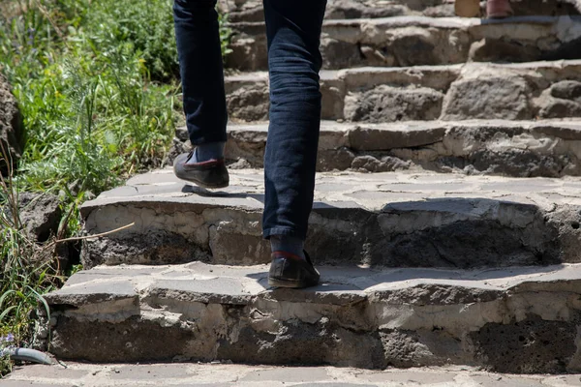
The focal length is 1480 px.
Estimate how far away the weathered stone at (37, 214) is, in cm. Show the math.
Endpoints: (39, 193), (39, 242)
Actual size ≈ 18.7 cm
Apparent size = 242 − 193 = 49 px
Distance from the camera = focal length × actual size / apparent size = 1480 × 18.7 / 49 = 564.8 cm
